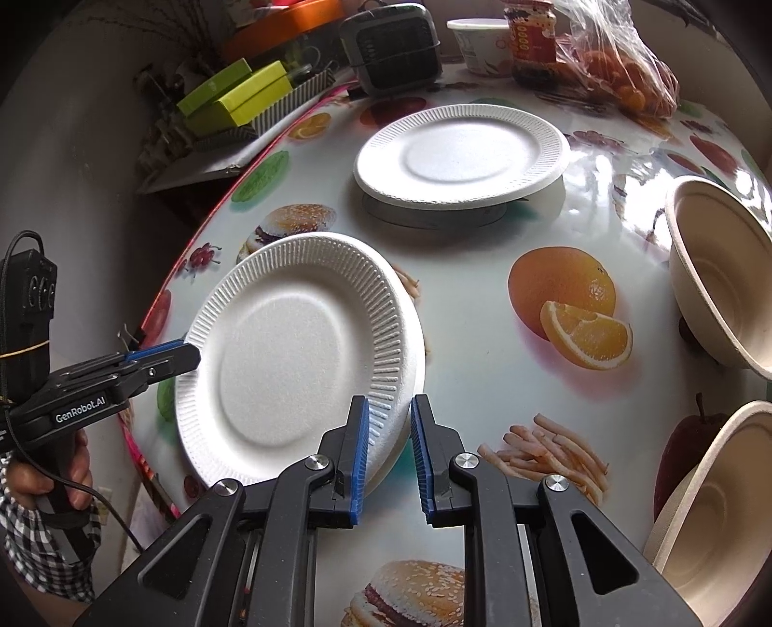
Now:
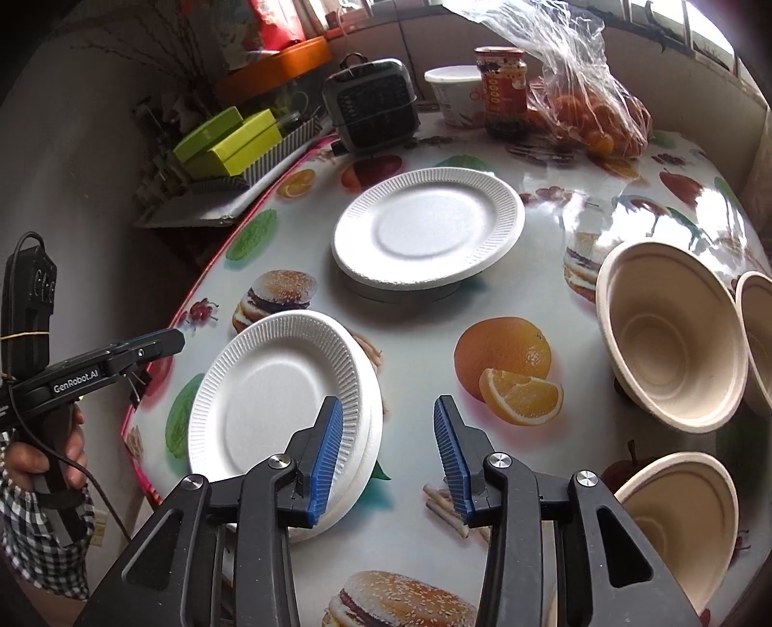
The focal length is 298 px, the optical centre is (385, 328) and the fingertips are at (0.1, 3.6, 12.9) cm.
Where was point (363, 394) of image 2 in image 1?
[406, 329]
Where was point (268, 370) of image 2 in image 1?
[276, 305]
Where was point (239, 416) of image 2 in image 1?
[238, 364]
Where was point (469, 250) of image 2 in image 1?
[514, 175]
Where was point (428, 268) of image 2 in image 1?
[468, 191]
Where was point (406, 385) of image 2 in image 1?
[450, 319]
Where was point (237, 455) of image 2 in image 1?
[234, 414]
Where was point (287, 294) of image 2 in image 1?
[301, 227]
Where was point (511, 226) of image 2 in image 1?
[557, 155]
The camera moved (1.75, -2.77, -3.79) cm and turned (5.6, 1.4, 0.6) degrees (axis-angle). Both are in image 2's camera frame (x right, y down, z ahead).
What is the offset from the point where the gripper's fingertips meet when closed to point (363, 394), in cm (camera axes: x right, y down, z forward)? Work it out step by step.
Match in image 1: (406, 329)
Lens distortion: small
Corrected for the turn = (406, 329) rotated by (-5.6, -1.4, -0.6) degrees = (399, 358)
Parallax in x = 399 − 363 = 36 px
Pixels from centre = 399 − 385 = 14 px
Depth = (focal length × move right − pixels from centre × move ahead) ÷ parallax = (298 × 1.75 − 14 × (-3.79)) ÷ 36 = (521.5 − (-53.06)) ÷ 36 = 574.56 ÷ 36 = 16.0 cm
Right of the camera = (x − centre x) × depth ÷ focal length = (363 − 385) × 16.0 ÷ 298 = -1.2 cm
Down from the camera = (y − centre y) × depth ÷ focal length = (394 − 328) × 16.0 ÷ 298 = 3.5 cm
Offset = (right, down, depth) − fingertips = (-1.2, 3.5, 16.0) − (0.1, 3.6, 12.9) = (-1.3, -0.1, 3.1) cm
Would closing now pinch that exact spot? no
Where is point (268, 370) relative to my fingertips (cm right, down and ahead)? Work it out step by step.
Match in image 1: (276, 305)
Lens distortion: too large to triangulate
Depth by eye ≈ 22.2 cm
Right of the camera ≈ -9.2 cm
Down from the camera ≈ 3.3 cm
Offset = (right, down, depth) − fingertips = (-9.2, 3.3, 22.2) − (0.1, 3.6, 12.9) = (-9.3, -0.3, 9.3) cm
Would closing now pinch that exact spot? no
